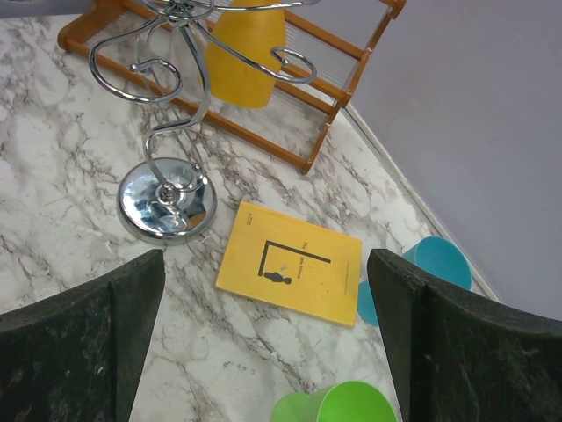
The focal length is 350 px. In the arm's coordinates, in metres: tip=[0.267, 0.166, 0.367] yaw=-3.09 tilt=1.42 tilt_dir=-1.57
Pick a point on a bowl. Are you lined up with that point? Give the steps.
Bowl: pixel (247, 53)
Going straight down, the gripper lands at: (192, 363)
Error right in the picture ≈ -0.001 m
Error up in the picture ≈ 0.241 m
Picture right, in the arm's axes = (cos(yaw), sin(yaw)) = (cos(-3.09), sin(-3.09)) = (-0.999, -0.052)
Picture up, in the arm's axes = (-sin(yaw), cos(yaw)) = (0.052, -0.999)
Move = error right · picture right + error up · picture up = -0.001 · (-0.999, -0.052) + 0.241 · (0.052, -0.999) = (0.014, -0.241) m
New position = tip + move = (0.267, 0.166) + (0.014, -0.241) = (0.281, -0.075) m
Length of the move = √(0.014² + (-0.241)²) = 0.241 m
Lined up (within 0.02 m)? 0.241 ≥ 0.02, so no
